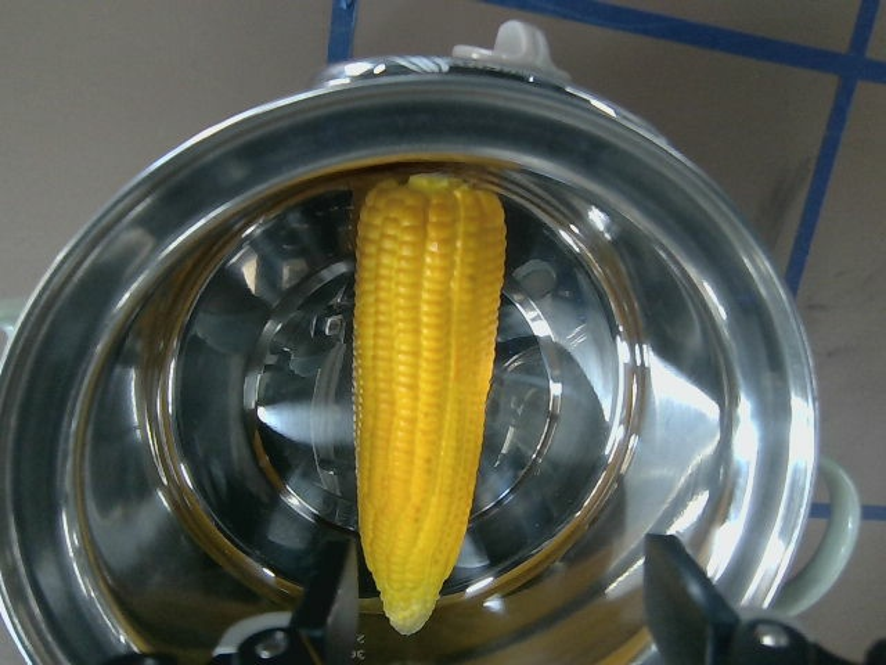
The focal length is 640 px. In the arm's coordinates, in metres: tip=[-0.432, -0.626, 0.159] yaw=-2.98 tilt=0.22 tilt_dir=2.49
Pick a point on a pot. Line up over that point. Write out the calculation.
Pot: pixel (176, 450)
Where the gripper would land: (454, 453)
Error right in the image ~ -0.098 m
Error up in the image ~ -0.002 m
Image right, in the arm's axes = (cos(yaw), sin(yaw)) = (cos(-2.98), sin(-2.98)) = (-0.987, -0.161)
Image up, in the arm's axes = (-sin(yaw), cos(yaw)) = (0.161, -0.987)
Move = error right * image right + error up * image up = -0.098 * (-0.987, -0.161) + (-0.002) * (0.161, -0.987) = (0.096, 0.018) m
Target = tip + move = (-0.432, -0.626) + (0.096, 0.018) = (-0.336, -0.608) m
Length of the move = sqrt(0.096**2 + 0.018**2) = 0.098 m
Lined up before moving (within 0.02 m)? 0.098 >= 0.02, so no
